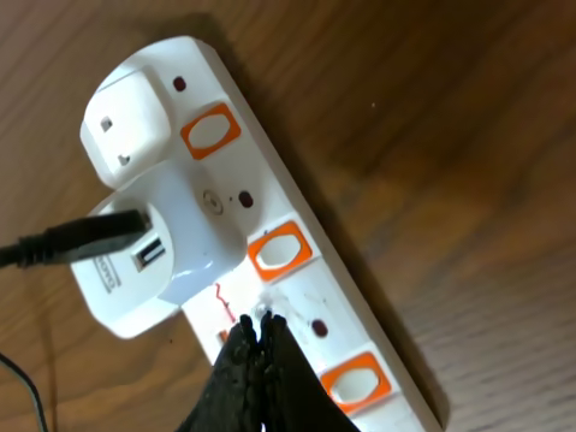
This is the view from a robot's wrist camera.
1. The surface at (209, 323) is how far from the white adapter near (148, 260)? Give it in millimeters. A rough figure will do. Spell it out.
Forty-eight millimetres.
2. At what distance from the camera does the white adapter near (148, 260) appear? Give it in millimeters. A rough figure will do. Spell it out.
One hundred twenty-four millimetres.
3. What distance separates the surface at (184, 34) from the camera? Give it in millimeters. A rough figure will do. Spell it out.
One hundred seventy-seven millimetres.
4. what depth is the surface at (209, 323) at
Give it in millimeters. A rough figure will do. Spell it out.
One hundred fifty-nine millimetres.
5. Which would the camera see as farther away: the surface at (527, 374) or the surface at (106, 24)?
The surface at (106, 24).
